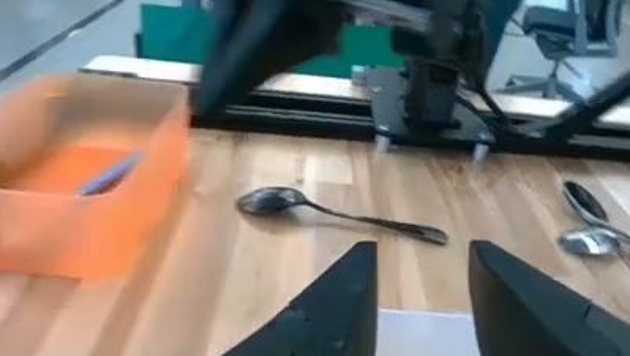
Operator: How much further away from here is the surface at (386, 198) than the surface at (52, 247), in centimeters? Number only.
Robot: 12.3
Operator: Based on this photo, what's the distance between the surface at (477, 16) and the surface at (572, 53), in centimeters? Number only.
Robot: 279.2
Operator: Nearer to camera: the surface at (46, 233), or the surface at (540, 15)?
Robot: surface at (46, 233)
Operator: I want the one farther from the camera, the surface at (550, 206) or the surface at (572, 53).
Robot: surface at (572, 53)
Operator: Checking: how far is the surface at (477, 16) from my camera right now, in centimeters? Number only.
Robot: 46.4
